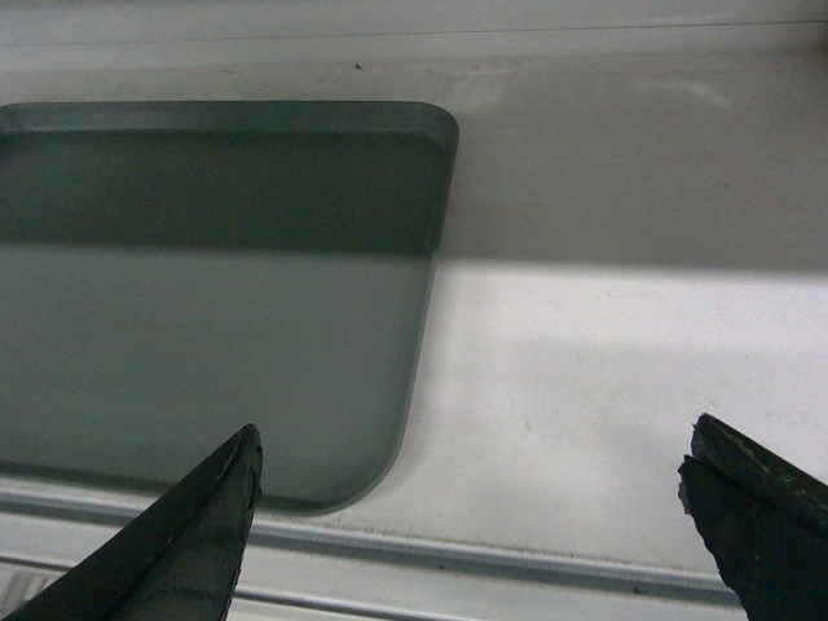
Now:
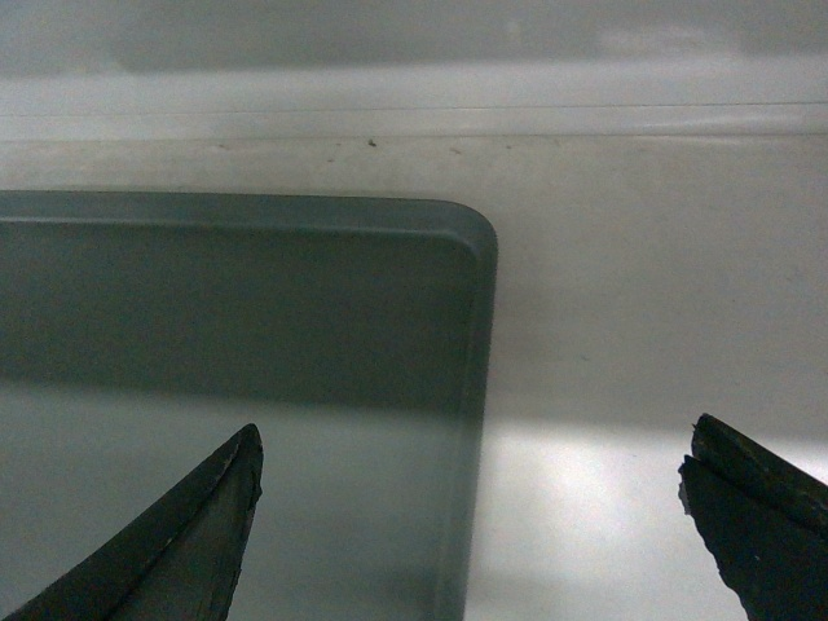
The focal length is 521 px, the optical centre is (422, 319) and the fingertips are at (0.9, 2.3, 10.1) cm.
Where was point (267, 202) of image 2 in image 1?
[262, 107]
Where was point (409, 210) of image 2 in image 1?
[386, 111]
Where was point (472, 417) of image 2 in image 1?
[429, 257]
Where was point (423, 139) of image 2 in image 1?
[403, 62]
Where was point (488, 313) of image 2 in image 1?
[447, 185]
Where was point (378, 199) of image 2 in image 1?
[360, 103]
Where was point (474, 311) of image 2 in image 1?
[436, 186]
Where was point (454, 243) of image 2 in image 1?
[423, 138]
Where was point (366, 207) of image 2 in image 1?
[350, 110]
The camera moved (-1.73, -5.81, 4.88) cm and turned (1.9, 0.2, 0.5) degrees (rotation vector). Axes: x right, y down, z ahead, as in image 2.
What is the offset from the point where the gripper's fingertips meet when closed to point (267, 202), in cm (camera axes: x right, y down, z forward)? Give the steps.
In image 1: (262, 107)
Lens distortion: small
Corrected for the turn = (262, 107) rotated by (-1.9, -0.2, -0.5) degrees = (260, 128)
Parallax in y = 128 − 202 = -74 px
Pixels from centre = 128 − 319 = -191 px
Depth = (focal length × move down − pixels from centre × move ahead) ÷ parallax = (521 × (-5.81) − (-191) × 4.88) ÷ (-74) = (-3027.01 − (-932.08)) ÷ (-74) = -2094.93 ÷ (-74) = 28.3 cm
Right of the camera = (x − centre x) × depth ÷ focal length = (267 − 422) × 28.3 ÷ 521 = -8.4 cm
Down from the camera = (y − centre y) × depth ÷ focal length = (202 − 319) × 28.3 ÷ 521 = -6.4 cm
Offset = (right, down, depth) − fingertips = (-8.4, -6.4, 28.3) − (0.9, 2.3, 10.1) = (-9.3, -8.7, 18.2) cm
Is that point where the fingertips would close? no
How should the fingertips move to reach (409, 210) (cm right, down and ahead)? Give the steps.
In image 1: (386, 111)
Lens distortion: small
Corrected for the turn = (386, 111) rotated by (-1.9, -0.2, -0.5) degrees = (383, 131)
Parallax in y = 131 − 210 = -79 px
Pixels from centre = 131 − 319 = -188 px
Depth = (focal length × move down − pixels from centre × move ahead) ÷ parallax = (521 × (-5.81) − (-188) × 4.88) ÷ (-79) = (-3027.01 − (-917.44)) ÷ (-79) = -2109.57 ÷ (-79) = 26.7 cm
Right of the camera = (x − centre x) × depth ÷ focal length = (409 − 422) × 26.7 ÷ 521 = -0.7 cm
Down from the camera = (y − centre y) × depth ÷ focal length = (210 − 319) × 26.7 ÷ 521 = -5.6 cm
Offset = (right, down, depth) − fingertips = (-0.7, -5.6, 26.7) − (0.9, 2.3, 10.1) = (-1.6, -7.9, 16.6) cm
Is that point where the fingertips would close? no
